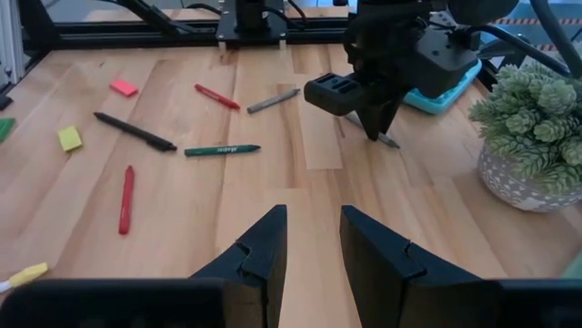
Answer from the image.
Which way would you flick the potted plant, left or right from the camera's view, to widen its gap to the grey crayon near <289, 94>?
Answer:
right
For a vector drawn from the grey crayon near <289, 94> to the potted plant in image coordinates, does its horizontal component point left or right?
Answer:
right
